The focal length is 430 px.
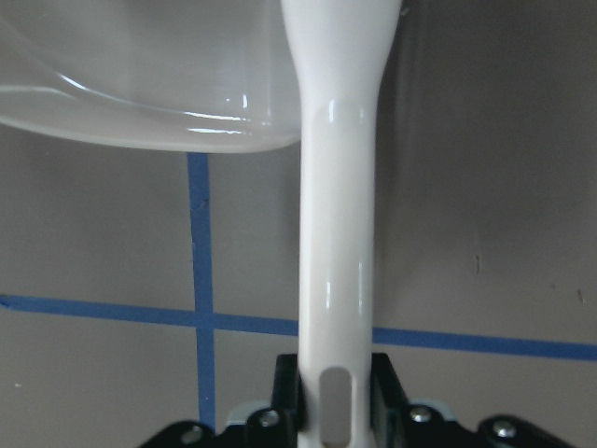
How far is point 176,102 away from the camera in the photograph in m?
0.206

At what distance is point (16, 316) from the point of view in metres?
0.258

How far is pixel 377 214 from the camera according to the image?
220 mm

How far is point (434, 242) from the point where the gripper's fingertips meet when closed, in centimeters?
9.7

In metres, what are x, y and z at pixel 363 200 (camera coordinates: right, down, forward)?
(0.019, -0.007, 0.135)

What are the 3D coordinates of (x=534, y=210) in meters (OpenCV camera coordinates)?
(0.112, -0.005, 0.210)

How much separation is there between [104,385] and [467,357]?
0.710 feet

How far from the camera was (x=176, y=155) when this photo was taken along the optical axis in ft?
0.718

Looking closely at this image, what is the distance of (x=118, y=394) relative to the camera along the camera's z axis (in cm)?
26.6

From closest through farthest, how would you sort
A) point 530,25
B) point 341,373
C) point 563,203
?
point 341,373, point 530,25, point 563,203

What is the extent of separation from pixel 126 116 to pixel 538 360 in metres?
0.251

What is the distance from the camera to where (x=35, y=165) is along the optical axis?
0.228m

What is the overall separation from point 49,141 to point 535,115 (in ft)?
0.783

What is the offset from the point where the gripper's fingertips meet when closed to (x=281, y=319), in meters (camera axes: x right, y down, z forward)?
(-0.024, -0.005, 0.083)

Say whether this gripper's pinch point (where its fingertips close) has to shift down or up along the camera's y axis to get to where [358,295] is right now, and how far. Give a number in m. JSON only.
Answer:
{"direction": "up", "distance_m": 0.037}

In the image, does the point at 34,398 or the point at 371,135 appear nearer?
the point at 371,135

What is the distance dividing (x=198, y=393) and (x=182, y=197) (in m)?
0.122

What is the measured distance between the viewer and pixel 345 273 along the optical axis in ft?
0.432

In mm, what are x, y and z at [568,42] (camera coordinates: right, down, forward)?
(114, -77, 184)

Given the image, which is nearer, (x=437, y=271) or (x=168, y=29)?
(x=168, y=29)

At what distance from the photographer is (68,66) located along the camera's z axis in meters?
0.208

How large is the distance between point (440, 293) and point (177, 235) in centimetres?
14.5

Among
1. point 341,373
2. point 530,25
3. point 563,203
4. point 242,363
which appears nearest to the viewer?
point 341,373

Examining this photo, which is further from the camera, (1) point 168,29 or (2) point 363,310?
(1) point 168,29

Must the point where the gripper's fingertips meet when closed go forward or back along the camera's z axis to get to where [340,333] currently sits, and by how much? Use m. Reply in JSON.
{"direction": "back", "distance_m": 0.029}

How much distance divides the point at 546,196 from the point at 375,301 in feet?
0.327

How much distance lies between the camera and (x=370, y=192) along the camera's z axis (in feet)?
0.451
